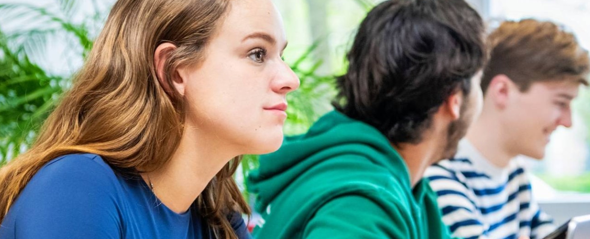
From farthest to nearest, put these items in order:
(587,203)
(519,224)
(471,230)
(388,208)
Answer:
(587,203)
(519,224)
(471,230)
(388,208)

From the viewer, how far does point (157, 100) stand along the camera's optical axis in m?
1.01

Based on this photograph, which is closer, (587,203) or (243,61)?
(243,61)

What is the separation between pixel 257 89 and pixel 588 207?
2148mm

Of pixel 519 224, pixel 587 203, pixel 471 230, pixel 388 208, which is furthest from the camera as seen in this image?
pixel 587 203

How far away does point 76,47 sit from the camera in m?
2.43

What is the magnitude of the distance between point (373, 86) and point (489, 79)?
2.38 feet

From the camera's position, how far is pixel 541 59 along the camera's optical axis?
2.24 m

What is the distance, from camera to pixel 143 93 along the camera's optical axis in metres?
1.00

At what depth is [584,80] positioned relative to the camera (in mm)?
2255

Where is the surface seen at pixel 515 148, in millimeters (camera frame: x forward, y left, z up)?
(2210, -587, -77)

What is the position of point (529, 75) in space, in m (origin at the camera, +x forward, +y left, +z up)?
(2.22, -0.63, 0.12)

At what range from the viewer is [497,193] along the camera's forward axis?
86.9 inches

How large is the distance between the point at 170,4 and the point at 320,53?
1997 millimetres

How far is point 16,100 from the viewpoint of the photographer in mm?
1849

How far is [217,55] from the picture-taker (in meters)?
1.02

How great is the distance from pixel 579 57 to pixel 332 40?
3.46 feet

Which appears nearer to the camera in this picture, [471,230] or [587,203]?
[471,230]

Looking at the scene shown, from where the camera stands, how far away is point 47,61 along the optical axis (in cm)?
264

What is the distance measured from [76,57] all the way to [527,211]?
5.09 feet

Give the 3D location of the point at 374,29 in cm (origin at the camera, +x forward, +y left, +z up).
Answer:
(168, -16, 18)

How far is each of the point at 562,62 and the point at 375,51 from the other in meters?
0.79

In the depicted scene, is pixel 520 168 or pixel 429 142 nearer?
pixel 429 142
